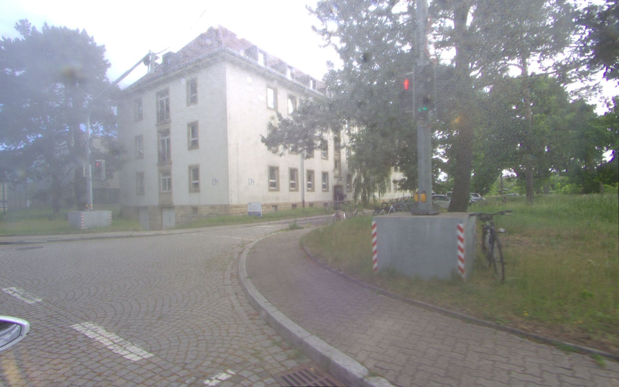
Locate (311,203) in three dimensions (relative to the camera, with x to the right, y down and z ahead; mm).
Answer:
(209, 475, 33572)

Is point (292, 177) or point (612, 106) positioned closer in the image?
point (612, 106)

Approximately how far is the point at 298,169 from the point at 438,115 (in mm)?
26346

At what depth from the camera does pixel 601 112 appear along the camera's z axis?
534cm

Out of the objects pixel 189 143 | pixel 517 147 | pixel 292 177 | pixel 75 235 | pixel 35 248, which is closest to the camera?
pixel 517 147

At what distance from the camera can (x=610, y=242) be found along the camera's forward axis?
7.27 metres

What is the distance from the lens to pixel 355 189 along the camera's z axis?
40.0 metres

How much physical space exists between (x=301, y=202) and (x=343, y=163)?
1008cm

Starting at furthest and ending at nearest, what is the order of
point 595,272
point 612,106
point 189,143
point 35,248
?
1. point 189,143
2. point 35,248
3. point 612,106
4. point 595,272

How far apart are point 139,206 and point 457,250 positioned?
33.7m

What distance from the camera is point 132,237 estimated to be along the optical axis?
45.3 feet

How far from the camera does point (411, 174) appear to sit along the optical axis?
83.9ft

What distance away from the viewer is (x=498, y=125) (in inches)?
377

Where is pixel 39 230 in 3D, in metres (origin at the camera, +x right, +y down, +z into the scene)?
(-13.36, 1.48, 15.61)

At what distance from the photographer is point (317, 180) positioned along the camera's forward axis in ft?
113

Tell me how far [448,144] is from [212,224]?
1703 centimetres

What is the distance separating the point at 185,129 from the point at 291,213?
11.5m

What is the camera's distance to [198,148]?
26.1 meters

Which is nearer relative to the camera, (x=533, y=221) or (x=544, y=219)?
(x=533, y=221)

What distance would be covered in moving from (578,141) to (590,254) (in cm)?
3829

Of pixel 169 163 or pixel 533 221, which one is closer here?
pixel 533 221

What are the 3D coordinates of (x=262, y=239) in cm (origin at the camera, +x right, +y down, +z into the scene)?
(-167, 137, 1127)

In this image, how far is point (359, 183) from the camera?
3895 centimetres
